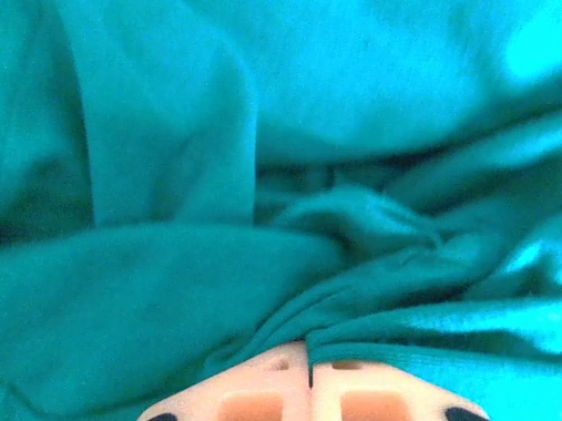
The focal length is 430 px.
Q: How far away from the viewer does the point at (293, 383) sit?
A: about 7.2 centimeters
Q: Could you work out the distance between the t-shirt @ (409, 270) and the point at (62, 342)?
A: about 7.9 centimeters
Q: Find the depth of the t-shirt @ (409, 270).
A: about 8.8 centimeters
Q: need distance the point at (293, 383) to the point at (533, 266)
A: about 5.3 centimeters
